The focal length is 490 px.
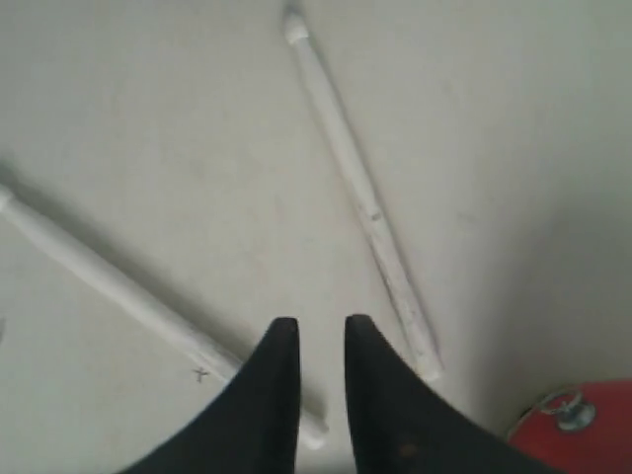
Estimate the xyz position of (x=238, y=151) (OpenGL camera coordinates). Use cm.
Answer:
(-4.4, 3.9, -28.2)

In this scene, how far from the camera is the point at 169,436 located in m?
0.26

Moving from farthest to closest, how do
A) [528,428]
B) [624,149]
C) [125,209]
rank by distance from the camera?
[624,149]
[125,209]
[528,428]

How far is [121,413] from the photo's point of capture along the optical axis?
255 millimetres

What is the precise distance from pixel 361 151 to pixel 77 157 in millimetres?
161

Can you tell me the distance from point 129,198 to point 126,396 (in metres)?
0.10

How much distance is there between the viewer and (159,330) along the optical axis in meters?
0.26

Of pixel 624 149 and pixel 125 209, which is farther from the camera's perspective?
pixel 624 149

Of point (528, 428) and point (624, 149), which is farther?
point (624, 149)

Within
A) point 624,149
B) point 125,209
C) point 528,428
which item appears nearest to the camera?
point 528,428

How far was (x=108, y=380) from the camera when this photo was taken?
257mm

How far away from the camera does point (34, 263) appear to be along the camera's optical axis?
0.26 meters

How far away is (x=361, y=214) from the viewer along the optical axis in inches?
11.09

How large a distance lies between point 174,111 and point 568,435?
25.7cm

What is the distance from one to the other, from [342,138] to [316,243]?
2.54 inches

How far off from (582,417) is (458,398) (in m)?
0.07

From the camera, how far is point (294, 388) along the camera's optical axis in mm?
103

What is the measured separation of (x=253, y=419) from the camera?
0.246 feet

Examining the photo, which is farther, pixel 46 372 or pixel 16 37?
pixel 16 37

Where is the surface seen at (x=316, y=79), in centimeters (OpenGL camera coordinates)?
(0.1, 8.4, -29.3)

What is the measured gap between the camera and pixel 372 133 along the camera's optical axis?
29.3 centimetres

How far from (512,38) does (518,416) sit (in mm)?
230

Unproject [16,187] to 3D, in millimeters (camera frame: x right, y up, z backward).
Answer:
(-162, 17, -266)
